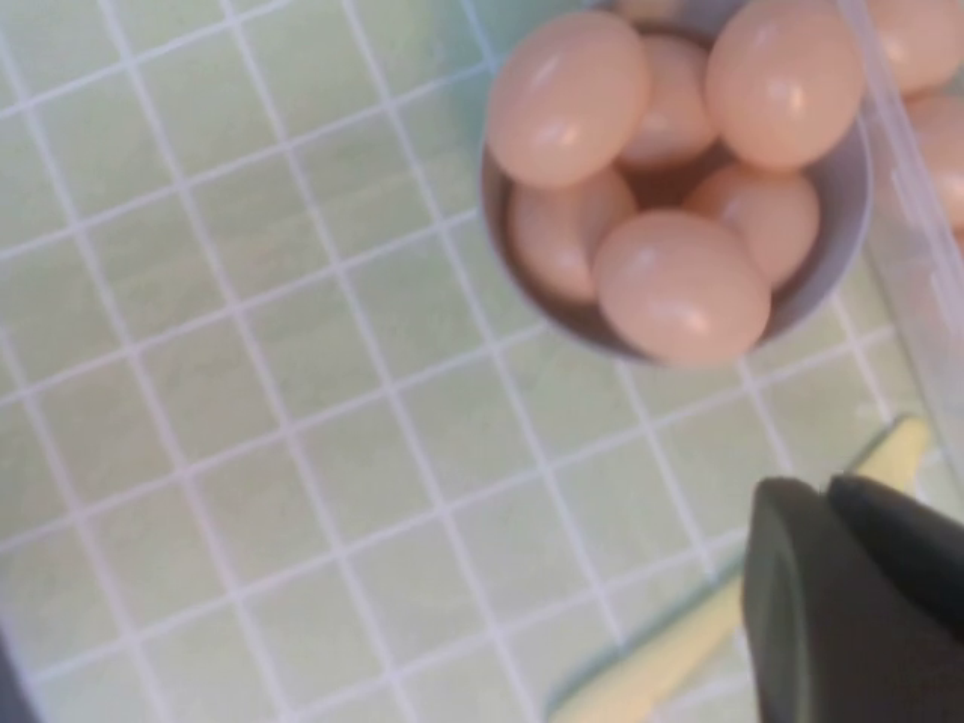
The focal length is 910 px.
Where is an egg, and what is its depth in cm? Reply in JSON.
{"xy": [785, 71], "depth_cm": 25.5}
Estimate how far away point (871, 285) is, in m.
0.324
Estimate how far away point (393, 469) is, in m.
0.325
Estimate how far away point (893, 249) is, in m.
0.298
